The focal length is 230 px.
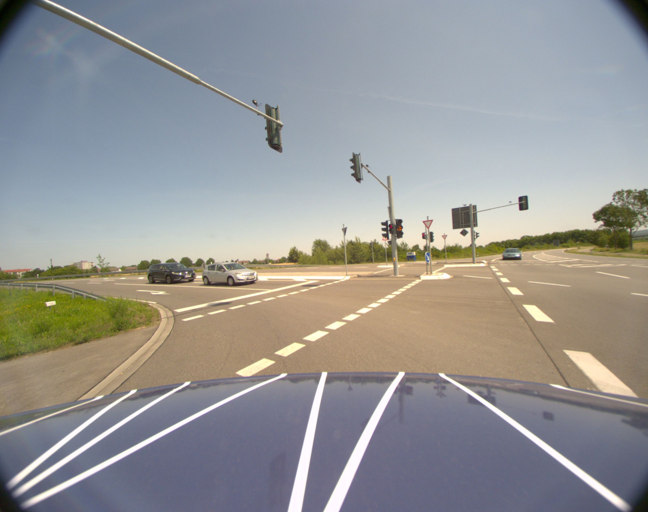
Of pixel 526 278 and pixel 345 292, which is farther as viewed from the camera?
pixel 526 278

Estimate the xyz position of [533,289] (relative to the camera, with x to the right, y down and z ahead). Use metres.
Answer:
(8.04, 1.29, 8.69)

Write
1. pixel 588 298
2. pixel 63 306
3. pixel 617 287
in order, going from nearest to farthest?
pixel 588 298 < pixel 617 287 < pixel 63 306

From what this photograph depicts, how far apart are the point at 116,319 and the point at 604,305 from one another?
44.5 feet

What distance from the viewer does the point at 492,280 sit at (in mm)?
11628

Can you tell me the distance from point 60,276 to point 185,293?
161ft

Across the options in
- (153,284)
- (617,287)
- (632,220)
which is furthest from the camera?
(632,220)

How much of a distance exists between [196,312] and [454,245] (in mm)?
74609

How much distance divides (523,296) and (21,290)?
30133 millimetres

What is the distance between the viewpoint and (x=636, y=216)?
4196 centimetres

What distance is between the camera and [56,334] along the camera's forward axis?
6.10m

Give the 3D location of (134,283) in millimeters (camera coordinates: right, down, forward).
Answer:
(-17369, 2564, 20988)

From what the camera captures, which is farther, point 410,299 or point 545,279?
point 545,279

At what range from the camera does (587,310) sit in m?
5.74

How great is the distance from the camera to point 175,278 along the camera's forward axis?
688 inches

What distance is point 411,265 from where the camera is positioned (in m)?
27.3

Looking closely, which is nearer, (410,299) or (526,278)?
(410,299)

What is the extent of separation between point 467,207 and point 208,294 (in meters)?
25.1

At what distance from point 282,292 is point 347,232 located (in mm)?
5702

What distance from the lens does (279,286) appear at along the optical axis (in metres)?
13.0

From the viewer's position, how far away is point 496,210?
22.1 meters

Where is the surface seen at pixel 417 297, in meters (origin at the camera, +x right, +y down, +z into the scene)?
(3.44, 1.50, 8.31)

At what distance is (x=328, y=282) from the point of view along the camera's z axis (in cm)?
1421
